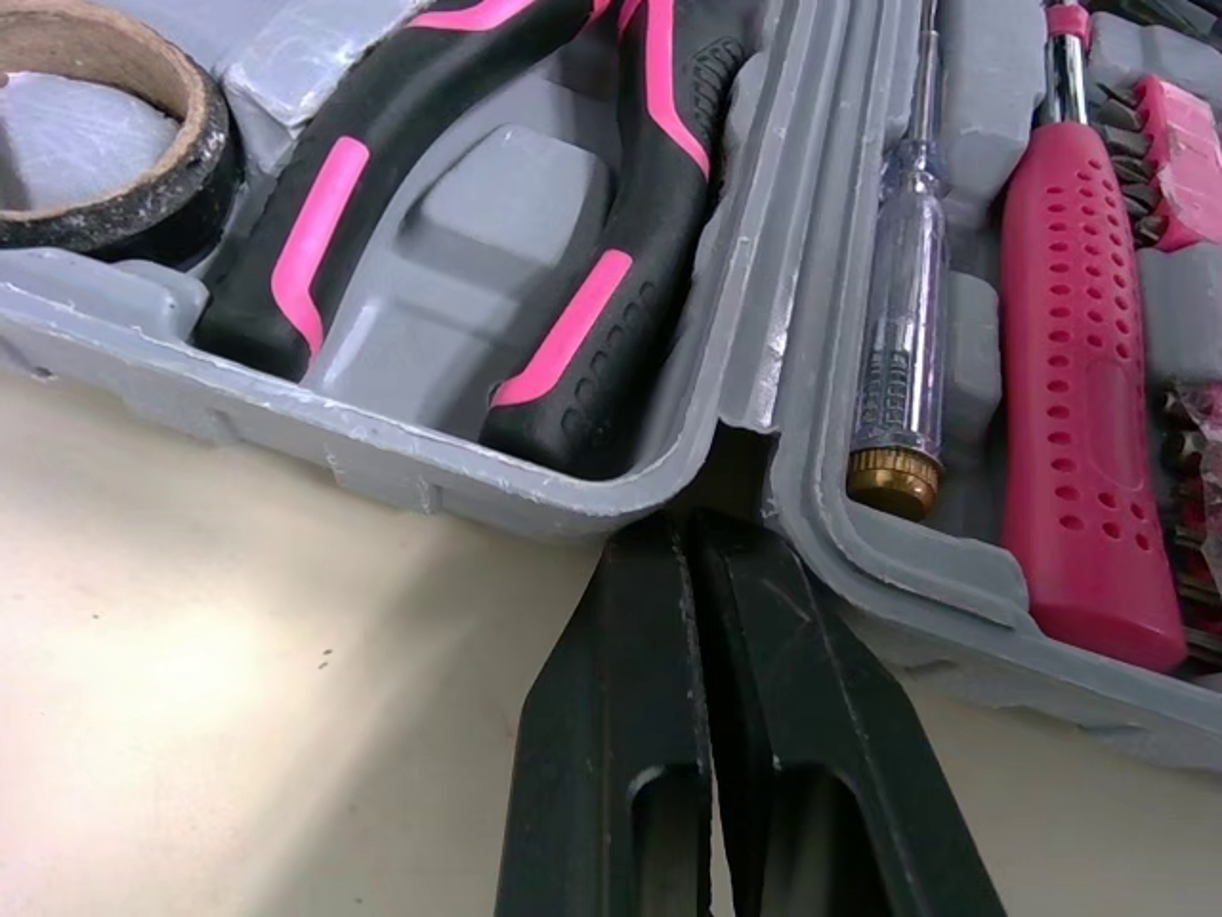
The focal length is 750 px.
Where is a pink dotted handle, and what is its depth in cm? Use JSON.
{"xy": [1081, 365], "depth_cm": 10.2}
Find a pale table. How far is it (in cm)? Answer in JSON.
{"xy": [249, 709], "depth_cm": 8.7}
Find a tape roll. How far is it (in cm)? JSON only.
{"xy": [115, 115], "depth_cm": 9.5}
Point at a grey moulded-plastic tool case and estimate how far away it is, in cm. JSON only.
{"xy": [344, 449], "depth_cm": 7.9}
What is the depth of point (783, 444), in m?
0.079
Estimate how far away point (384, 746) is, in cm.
8.8
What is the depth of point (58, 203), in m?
0.086
